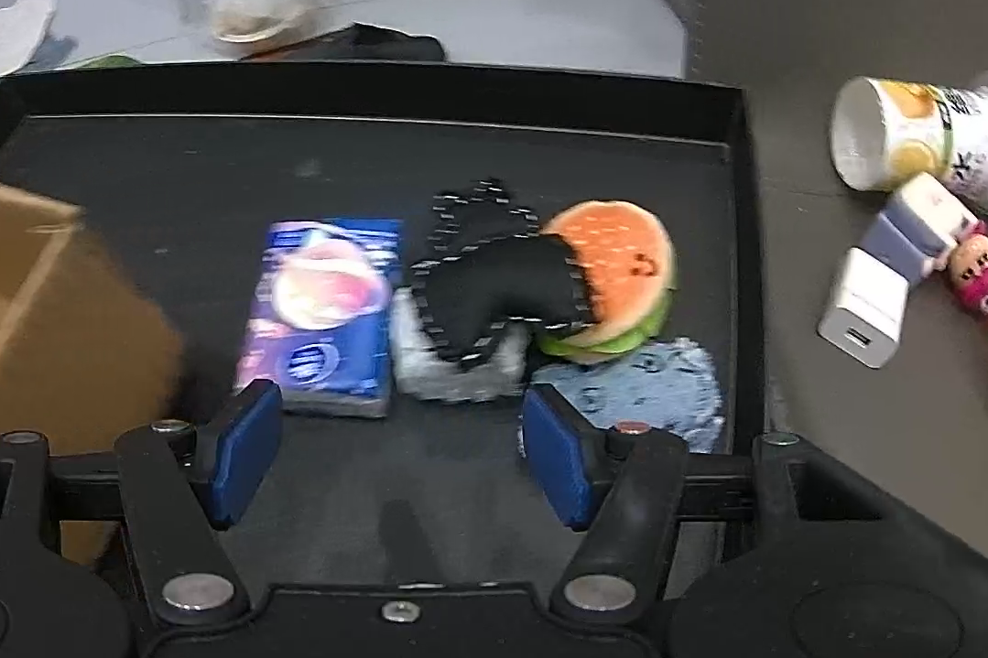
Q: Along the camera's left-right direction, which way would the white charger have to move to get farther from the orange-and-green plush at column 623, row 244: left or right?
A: Right
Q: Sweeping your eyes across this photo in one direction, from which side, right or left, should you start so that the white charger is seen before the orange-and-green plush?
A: Right
